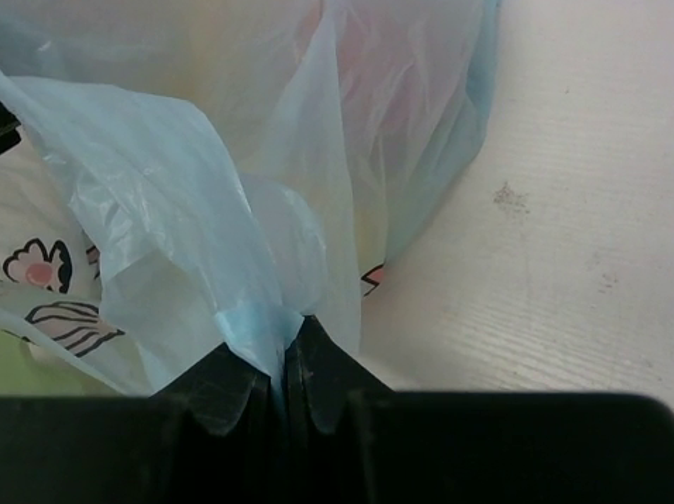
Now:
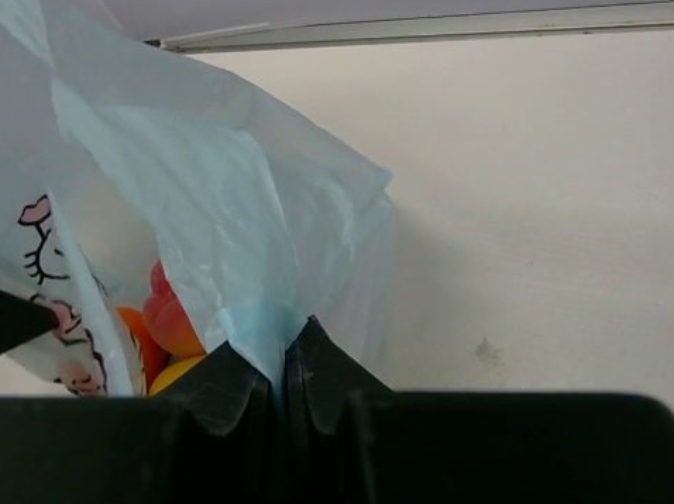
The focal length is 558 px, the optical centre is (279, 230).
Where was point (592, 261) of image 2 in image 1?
[647, 83]
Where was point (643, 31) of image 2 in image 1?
out of view
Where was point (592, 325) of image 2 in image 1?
[645, 161]
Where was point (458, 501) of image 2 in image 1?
on the gripper
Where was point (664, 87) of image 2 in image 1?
out of view
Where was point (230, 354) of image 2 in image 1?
on the gripper
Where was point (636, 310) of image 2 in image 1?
out of view
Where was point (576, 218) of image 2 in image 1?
[627, 34]
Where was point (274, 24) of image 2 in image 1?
out of view
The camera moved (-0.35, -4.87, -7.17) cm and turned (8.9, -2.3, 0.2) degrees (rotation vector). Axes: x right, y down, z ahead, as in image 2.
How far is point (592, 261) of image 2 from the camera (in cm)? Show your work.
Same point in image 1: (647, 83)
Lens distortion: small
Without the rotation = (647, 83) rotated by (-8.9, 2.3, -0.2) degrees = (668, 169)
Shift in y = 169 - 261 = -92 px
Pixels from centre = 169 - 230 = -61 px
Depth = (focal length · move down - pixels from centre · move ahead) / shift = (558 · (-4.87) - (-61) · (-7.17)) / (-92) = (-2717.46 - 437.37) / (-92) = -3154.83 / (-92) = 34.3 cm
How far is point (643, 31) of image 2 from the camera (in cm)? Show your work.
Same point in image 1: out of view, so can't triangulate
Depth by eye ≈ 39.4 cm
